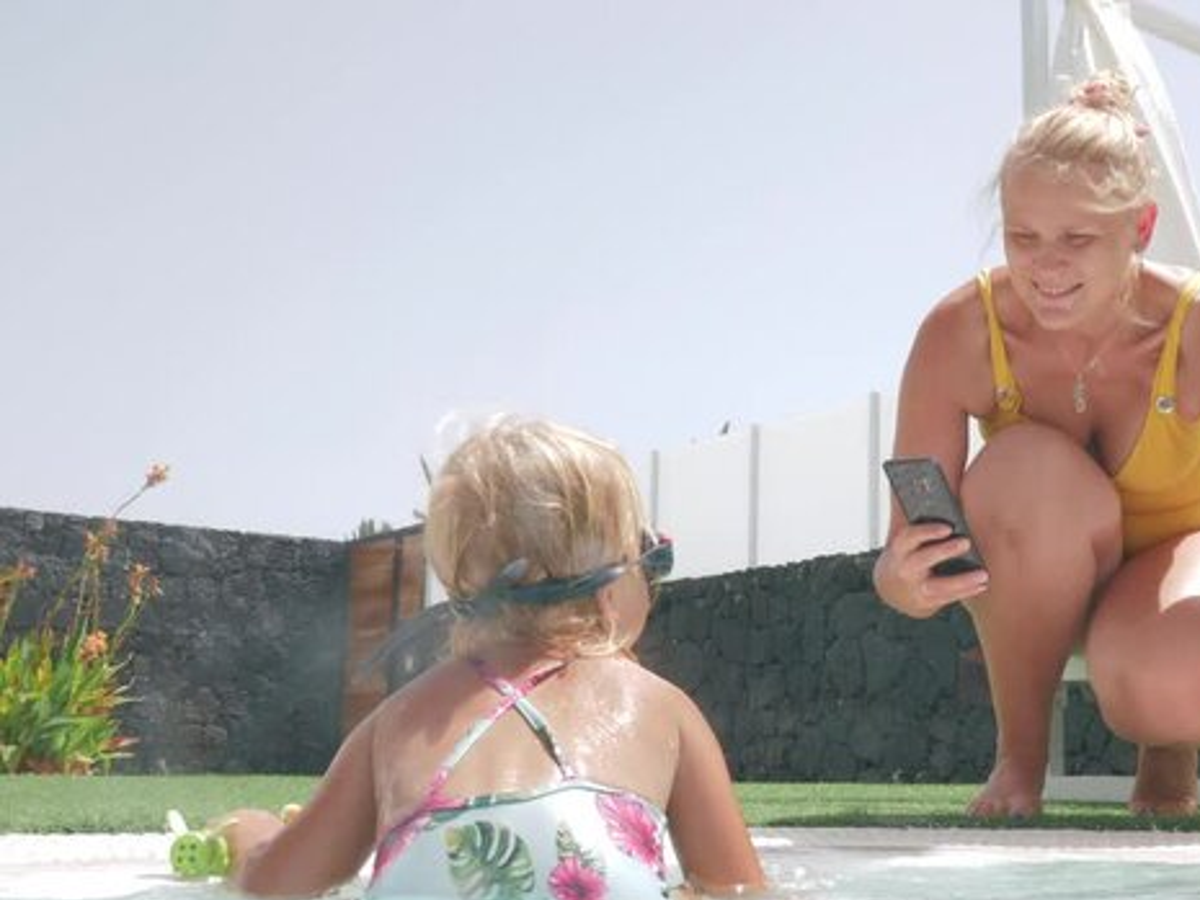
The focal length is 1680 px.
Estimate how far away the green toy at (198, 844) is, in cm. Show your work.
Opposite edges: (177, 810), (177, 878)
True size ≈ 8.7 cm
Apparent size = 878 - 810 = 68 px
Distance = focal length · true size / apparent size = 1680 · 8.7 / 68 = 214.9 cm
